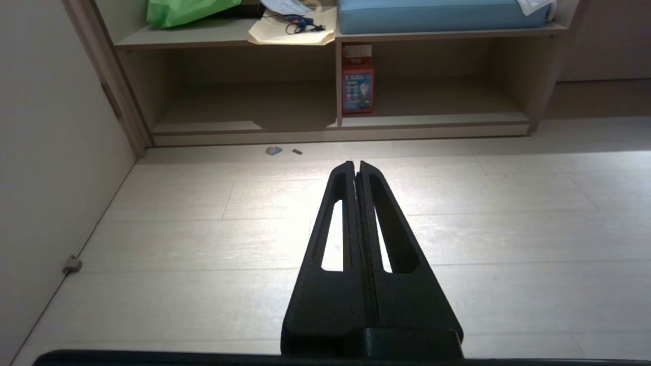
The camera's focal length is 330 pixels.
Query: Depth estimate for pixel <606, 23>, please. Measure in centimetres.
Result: Roughly 158.4 centimetres.
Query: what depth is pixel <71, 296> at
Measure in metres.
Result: Roughly 0.861 metres.
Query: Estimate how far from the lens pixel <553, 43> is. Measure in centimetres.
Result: Roughly 119.0 centimetres.
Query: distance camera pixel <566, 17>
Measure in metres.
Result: Roughly 1.124 metres.
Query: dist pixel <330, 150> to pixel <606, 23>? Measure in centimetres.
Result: Roughly 149.4 centimetres.
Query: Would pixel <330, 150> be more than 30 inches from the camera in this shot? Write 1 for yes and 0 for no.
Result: 1
